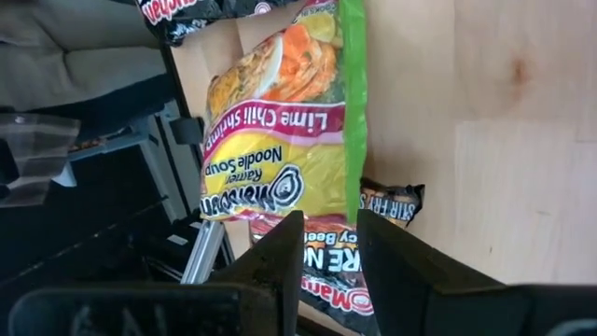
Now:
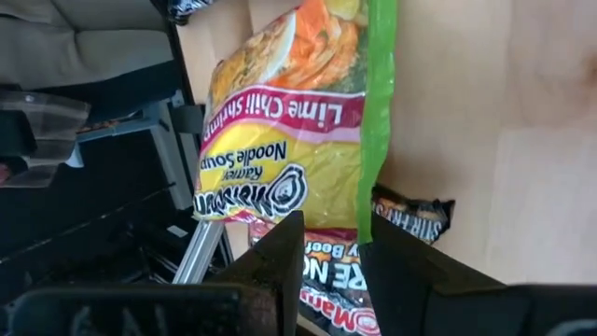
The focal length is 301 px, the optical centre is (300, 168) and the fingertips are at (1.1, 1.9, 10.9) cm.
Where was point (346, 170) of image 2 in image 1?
[334, 166]
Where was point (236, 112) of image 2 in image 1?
[235, 123]
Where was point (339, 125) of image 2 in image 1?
[325, 130]
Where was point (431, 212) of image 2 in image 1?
[405, 196]
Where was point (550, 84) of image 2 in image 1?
[488, 83]
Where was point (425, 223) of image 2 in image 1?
[401, 206]
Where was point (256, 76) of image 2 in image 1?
[251, 91]
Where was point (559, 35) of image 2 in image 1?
[490, 43]
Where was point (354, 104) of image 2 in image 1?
[337, 112]
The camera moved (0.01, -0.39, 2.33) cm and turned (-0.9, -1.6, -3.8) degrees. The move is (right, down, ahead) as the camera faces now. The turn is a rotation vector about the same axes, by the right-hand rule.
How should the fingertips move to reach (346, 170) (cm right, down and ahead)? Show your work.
In image 1: (334, 166)
Lens distortion: small, but the shift is too small to rely on once the turn is undone
Depth ≈ 11.1 cm
Right of the camera = (x - centre x) · depth / focal length = (346 - 300) · 11.1 / 301 = 1.7 cm
Down from the camera = (y - centre y) · depth / focal length = (170 - 168) · 11.1 / 301 = 0.1 cm
Offset = (right, down, depth) - fingertips = (1.7, 0.1, 11.1) - (1.1, 1.9, 10.9) = (0.6, -1.8, 0.2) cm
Between the fingers? maybe
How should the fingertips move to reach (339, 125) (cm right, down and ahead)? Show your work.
In image 1: (325, 130)
Lens distortion: small
Without the rotation = (325, 130) rotated by (0.9, 1.6, 3.8) degrees = (336, 127)
Shift in x = 336 - 339 = -3 px, too small to triangulate
Depth ≈ 11.5 cm
Right of the camera = (x - centre x) · depth / focal length = (339 - 300) · 11.5 / 301 = 1.5 cm
Down from the camera = (y - centre y) · depth / focal length = (125 - 168) · 11.5 / 301 = -1.6 cm
Offset = (right, down, depth) - fingertips = (1.5, -1.6, 11.5) - (1.1, 1.9, 10.9) = (0.4, -3.5, 0.6) cm
Between the fingers? no
